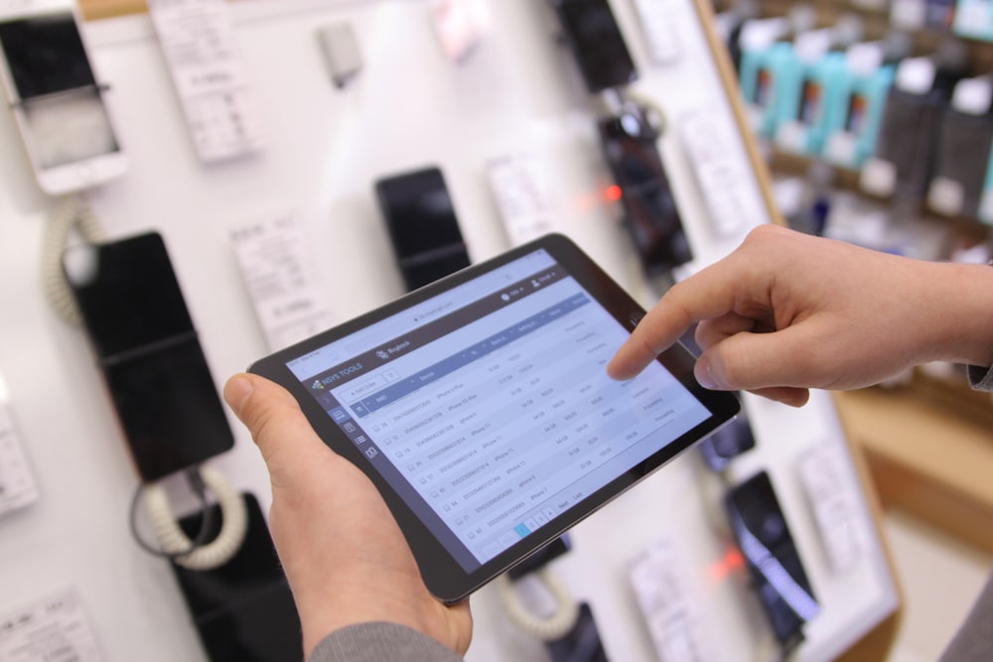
Query: What's your best estimate of how long the small plastic holder located at (x=341, y=53) is? (Unit: mm) Leave out the unit.
Result: 42
Query: Is the small plastic holder located at (x=341, y=53) nearer to the camera than the smartphone on display wall located at (x=148, y=353), or the other way round?
Result: smartphone on display wall
Query: How far should the jaws open to grab the white price tag located at (x=281, y=281)? (Unit: mm) Leave out the unit.
Result: 47
Query: Estimate the smartphone on display wall located at (x=148, y=353)'s real width, not how big it looks in the image. (Unit: mm) Leave out the unit.
Result: 59
Query: Verify: width of the small plastic holder located at (x=341, y=53) > 10 mm?
Result: yes
